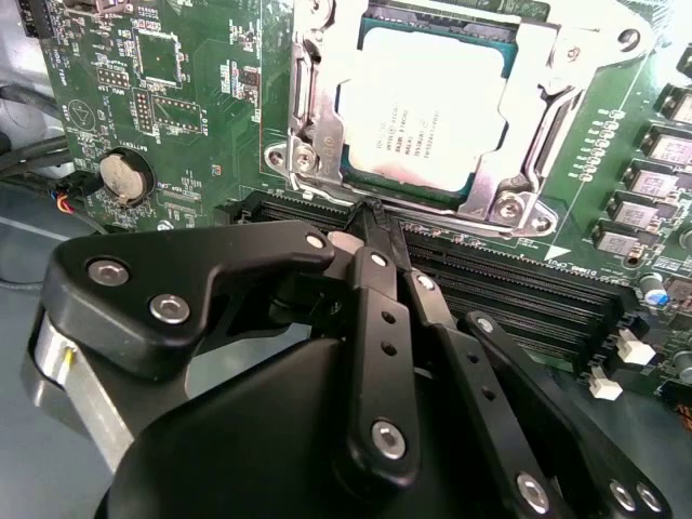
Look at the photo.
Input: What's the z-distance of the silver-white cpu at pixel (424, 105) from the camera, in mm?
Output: 125 mm
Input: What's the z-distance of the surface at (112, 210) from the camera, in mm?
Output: 198 mm
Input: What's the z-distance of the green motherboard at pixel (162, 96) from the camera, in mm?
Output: 157 mm
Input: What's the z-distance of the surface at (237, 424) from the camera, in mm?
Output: 65 mm
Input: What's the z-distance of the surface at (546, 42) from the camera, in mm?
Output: 110 mm
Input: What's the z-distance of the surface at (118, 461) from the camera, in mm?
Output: 63 mm
